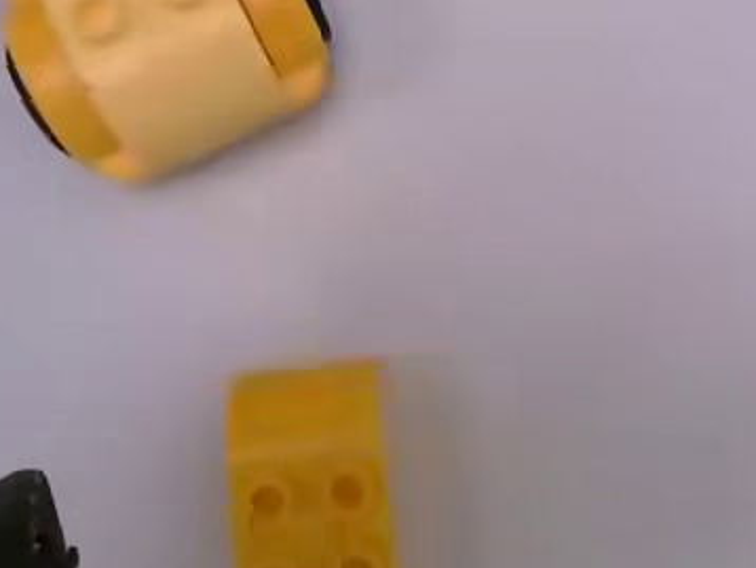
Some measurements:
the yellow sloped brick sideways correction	left by 29 mm
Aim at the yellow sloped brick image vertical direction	down
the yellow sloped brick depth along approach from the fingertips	47 mm
